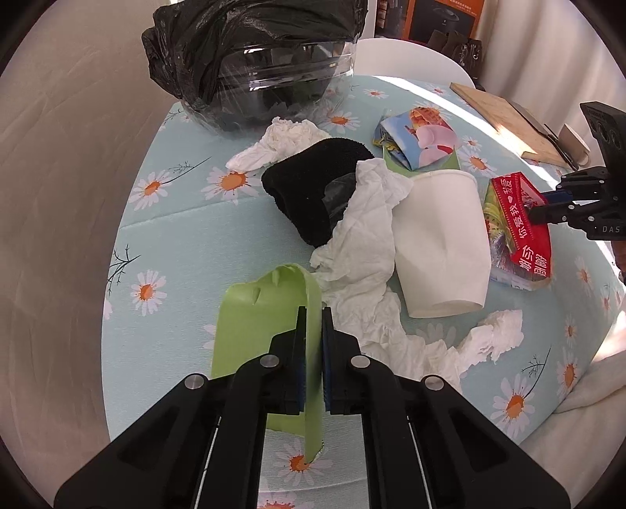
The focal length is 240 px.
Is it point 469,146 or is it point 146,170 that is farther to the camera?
point 469,146

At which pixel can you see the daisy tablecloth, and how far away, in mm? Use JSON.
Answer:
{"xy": [176, 243], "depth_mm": 187}

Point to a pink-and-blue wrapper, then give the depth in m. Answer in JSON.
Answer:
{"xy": [423, 141], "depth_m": 0.227}

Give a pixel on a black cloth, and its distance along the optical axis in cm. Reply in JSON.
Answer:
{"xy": [309, 184], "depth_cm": 14.9}

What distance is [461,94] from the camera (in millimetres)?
356

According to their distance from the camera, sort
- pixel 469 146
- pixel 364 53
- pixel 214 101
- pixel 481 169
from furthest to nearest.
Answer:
pixel 364 53 > pixel 469 146 > pixel 481 169 > pixel 214 101

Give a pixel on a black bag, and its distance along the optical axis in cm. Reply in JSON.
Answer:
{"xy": [258, 67], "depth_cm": 15.9}

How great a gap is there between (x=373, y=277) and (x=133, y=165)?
677 mm

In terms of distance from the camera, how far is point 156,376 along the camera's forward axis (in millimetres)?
133

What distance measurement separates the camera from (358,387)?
0.070 meters

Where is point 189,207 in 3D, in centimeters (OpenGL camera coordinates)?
(-11.7, 4.5, -20.6)

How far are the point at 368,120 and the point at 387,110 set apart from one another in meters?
0.053

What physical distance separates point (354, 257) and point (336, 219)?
0.027 meters

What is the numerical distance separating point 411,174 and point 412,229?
0.110 m

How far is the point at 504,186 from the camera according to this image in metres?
0.144

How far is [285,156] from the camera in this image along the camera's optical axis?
0.672ft

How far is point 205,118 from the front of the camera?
217 mm

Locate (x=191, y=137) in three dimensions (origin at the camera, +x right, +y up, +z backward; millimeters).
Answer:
(-163, 157, -268)

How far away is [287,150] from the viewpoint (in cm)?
20.2

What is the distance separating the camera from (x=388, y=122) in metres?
0.226

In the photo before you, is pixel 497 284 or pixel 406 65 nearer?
pixel 497 284

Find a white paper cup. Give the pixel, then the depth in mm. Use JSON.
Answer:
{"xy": [442, 243], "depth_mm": 130}
